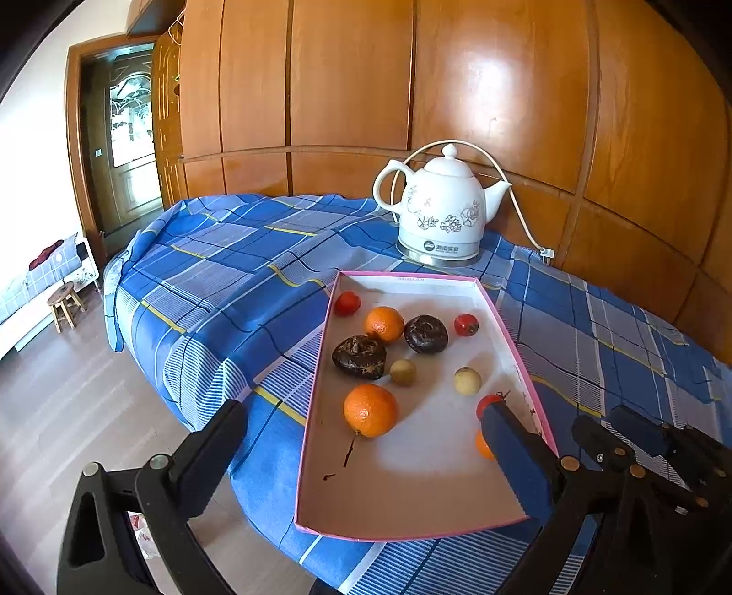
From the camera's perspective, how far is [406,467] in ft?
0.62

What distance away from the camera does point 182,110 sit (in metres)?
0.81

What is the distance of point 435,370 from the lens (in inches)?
10.40

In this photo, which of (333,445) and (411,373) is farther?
(411,373)

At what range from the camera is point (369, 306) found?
1.130 feet

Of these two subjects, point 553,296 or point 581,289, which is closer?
point 553,296

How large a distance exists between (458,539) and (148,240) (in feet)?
2.59

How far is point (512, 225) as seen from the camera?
52.5cm

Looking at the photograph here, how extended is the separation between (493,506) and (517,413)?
0.294 feet

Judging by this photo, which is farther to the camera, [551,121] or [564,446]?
[551,121]

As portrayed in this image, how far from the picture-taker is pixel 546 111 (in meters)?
0.34

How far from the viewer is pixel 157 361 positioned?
0.956ft

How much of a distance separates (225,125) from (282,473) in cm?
110.5

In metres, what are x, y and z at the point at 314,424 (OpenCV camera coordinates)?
(-0.038, 0.082, 0.205)

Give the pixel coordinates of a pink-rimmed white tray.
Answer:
[320,389]

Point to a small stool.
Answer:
(60, 302)

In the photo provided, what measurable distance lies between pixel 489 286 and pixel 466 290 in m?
0.06

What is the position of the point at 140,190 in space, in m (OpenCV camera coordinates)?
(-3.125, -1.792, 2.693)

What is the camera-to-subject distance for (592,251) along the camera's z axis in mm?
442
